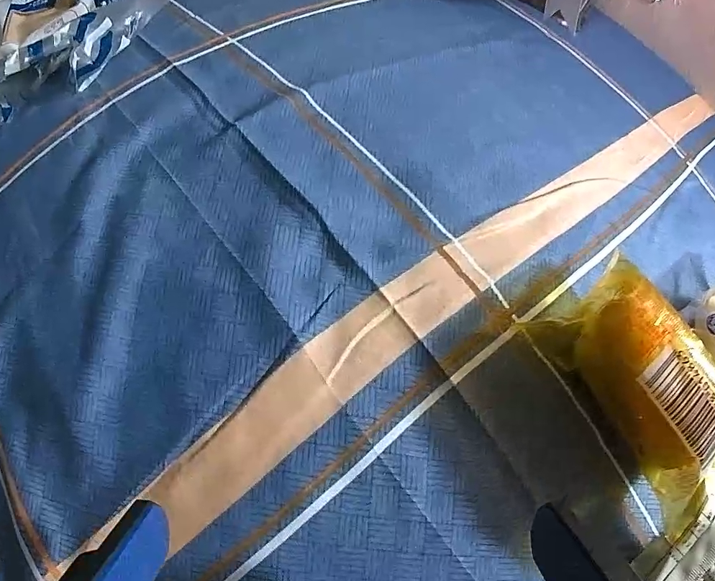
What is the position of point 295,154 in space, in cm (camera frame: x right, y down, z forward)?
(-2.8, -6.5, 20.0)

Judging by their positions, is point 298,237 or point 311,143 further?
point 311,143

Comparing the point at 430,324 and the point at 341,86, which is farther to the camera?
the point at 341,86

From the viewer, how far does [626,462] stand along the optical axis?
0.155 meters

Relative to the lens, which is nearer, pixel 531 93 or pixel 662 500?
pixel 662 500

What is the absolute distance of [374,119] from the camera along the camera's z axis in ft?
0.708

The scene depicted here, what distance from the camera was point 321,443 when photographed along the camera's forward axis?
0.147m

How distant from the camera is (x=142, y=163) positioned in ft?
0.632

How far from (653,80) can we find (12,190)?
476mm

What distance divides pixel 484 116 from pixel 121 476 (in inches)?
9.65

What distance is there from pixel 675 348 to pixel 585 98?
0.205 metres

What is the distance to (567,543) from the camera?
7.7cm

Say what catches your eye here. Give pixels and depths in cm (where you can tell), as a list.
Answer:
- yellow bun (658, 381): 12.5 cm
- crumpled blue-and-white wrapper (68, 22)

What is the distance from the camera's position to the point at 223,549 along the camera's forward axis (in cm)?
12.7

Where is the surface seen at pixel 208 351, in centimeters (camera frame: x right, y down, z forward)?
(-5.5, 2.1, 15.6)

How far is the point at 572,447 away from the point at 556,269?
0.080m

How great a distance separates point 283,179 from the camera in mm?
193

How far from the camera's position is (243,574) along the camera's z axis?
124 millimetres
